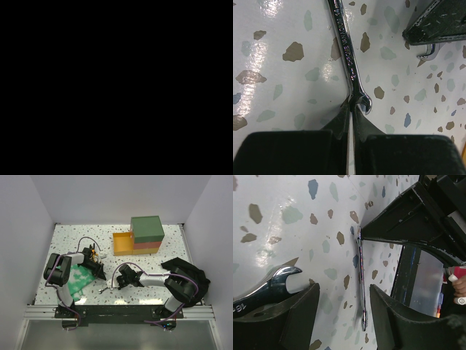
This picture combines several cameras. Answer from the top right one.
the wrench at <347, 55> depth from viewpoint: 0.14 meters.
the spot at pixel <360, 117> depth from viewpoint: 0.10 meters.
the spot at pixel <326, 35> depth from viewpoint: 0.13 meters.
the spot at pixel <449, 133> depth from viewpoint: 0.23 meters.
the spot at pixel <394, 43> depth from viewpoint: 0.16 meters.
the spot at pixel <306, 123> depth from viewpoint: 0.14 meters.
